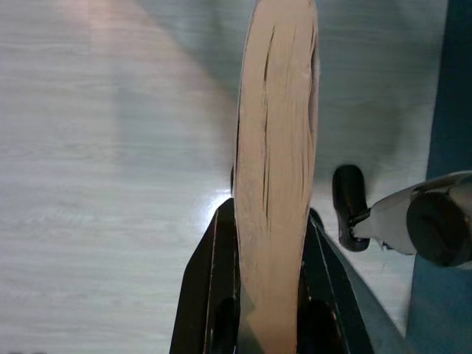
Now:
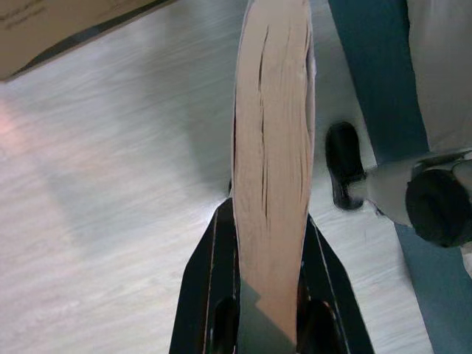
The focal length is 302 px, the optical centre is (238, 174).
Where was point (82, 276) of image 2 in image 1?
[107, 195]
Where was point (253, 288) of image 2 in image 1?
moved
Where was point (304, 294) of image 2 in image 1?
on the gripper
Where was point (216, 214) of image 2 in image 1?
on the gripper
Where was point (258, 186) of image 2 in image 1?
moved
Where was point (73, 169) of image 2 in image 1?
[144, 90]
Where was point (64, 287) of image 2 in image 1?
[86, 197]
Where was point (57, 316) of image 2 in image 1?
[67, 222]
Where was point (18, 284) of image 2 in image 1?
[45, 176]
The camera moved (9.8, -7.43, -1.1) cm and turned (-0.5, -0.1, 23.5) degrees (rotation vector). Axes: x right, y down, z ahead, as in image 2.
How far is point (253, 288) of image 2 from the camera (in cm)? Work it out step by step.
In image 1: it moved, so can't triangulate
Depth ≈ 6.9 cm
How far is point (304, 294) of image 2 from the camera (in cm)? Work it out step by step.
In image 1: it moves with the camera, so can't triangulate
Depth ≈ 6.6 cm
